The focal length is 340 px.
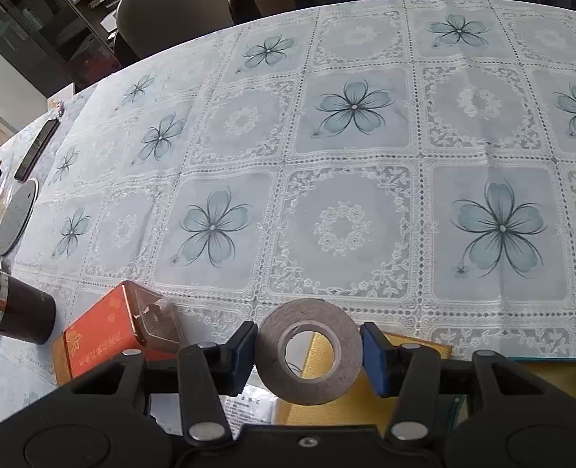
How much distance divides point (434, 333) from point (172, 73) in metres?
0.53

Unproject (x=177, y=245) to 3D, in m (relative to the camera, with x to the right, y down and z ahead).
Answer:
(-0.111, 0.011, 0.334)

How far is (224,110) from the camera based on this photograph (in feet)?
1.31

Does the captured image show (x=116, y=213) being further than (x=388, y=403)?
Yes

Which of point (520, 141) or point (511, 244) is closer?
point (511, 244)

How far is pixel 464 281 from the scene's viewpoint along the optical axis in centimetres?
22.4

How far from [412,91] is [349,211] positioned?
15.2 cm

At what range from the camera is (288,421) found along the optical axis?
0.19 m

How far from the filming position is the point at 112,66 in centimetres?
188.8

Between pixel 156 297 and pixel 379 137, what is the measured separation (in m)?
0.25

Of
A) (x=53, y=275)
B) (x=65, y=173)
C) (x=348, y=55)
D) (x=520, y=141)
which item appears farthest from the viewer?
(x=65, y=173)

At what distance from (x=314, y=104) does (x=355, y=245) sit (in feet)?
0.56

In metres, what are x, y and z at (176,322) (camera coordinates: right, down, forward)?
(-0.101, 0.078, 0.292)

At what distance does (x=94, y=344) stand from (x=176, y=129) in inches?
11.34

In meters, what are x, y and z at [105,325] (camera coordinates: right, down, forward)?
(-0.148, 0.071, 0.244)

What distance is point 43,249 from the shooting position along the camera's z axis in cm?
44.4

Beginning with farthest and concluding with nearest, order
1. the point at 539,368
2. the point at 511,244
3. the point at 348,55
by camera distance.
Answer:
the point at 348,55
the point at 511,244
the point at 539,368

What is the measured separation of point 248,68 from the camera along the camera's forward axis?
425 millimetres

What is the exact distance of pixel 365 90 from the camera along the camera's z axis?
335 mm

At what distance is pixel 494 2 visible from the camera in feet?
1.12

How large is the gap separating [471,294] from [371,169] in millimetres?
135

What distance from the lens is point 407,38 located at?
352 millimetres

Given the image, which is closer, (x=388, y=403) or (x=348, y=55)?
(x=388, y=403)
